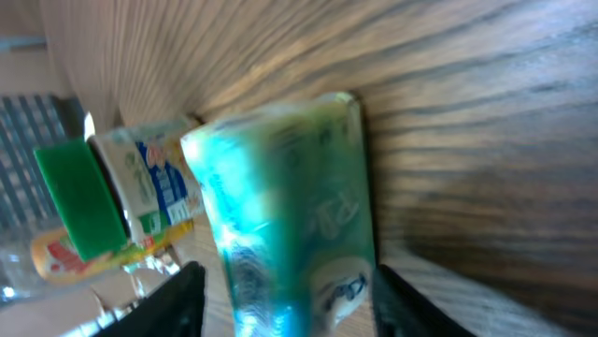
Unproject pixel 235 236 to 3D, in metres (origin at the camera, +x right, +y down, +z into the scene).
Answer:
(-0.016, 0.019, 0.081)

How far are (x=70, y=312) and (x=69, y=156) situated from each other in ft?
3.427

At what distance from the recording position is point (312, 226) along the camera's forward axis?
0.084 meters

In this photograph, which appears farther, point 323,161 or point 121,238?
point 121,238

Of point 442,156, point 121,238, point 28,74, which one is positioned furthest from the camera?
point 28,74

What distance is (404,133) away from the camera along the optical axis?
88 mm

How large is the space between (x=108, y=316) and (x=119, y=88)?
3.085ft

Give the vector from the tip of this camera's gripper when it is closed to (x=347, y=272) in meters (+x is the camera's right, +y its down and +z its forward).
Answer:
(0.016, -0.002, 0.000)

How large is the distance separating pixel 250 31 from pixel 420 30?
0.075 meters

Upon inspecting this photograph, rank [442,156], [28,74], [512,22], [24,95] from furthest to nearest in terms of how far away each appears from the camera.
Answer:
[28,74]
[24,95]
[442,156]
[512,22]

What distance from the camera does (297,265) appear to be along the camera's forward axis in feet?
0.269

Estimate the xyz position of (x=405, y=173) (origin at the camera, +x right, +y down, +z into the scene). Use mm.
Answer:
(33, 2, 92)

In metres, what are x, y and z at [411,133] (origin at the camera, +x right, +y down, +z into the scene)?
(0.033, -0.010, 0.086)

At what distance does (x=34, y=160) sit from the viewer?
22.17 inches

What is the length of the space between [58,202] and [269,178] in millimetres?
121

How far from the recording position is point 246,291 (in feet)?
0.281

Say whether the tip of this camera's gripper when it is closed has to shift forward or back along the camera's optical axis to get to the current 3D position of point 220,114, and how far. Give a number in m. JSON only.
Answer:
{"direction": "forward", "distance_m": 0.075}

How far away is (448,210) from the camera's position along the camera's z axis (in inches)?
3.35

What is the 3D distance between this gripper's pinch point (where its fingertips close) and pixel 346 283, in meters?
0.016

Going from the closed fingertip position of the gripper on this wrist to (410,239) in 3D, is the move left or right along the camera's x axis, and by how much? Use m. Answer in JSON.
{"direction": "right", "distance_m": 0.037}

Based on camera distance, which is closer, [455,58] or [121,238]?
[455,58]

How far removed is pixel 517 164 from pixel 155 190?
6.16 inches

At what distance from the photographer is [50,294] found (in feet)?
0.731

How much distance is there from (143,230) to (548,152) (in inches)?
6.93

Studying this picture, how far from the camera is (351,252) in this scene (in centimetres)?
9.6

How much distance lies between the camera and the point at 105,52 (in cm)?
32.8

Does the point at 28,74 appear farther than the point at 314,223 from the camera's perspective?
Yes
